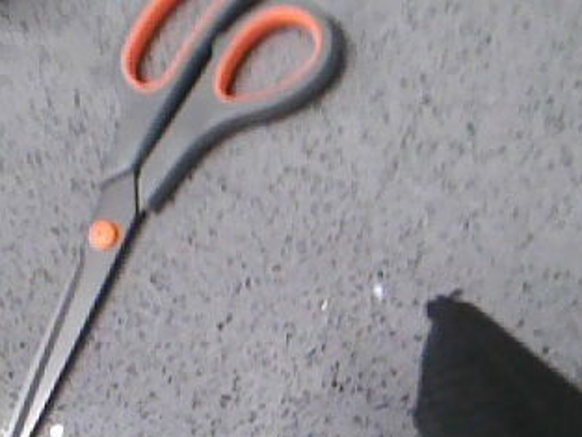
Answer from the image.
Question: depth from camera for the point at x=502, y=181
(in m)
Answer: Approx. 0.298 metres

Question: how far is it the point at x=400, y=119 to the point at x=502, y=181
(in m)
Answer: Approx. 0.039 metres

Question: Where along the depth axis is the point at x=134, y=162, counting from the camera? (in m)
Answer: Approx. 0.311 metres

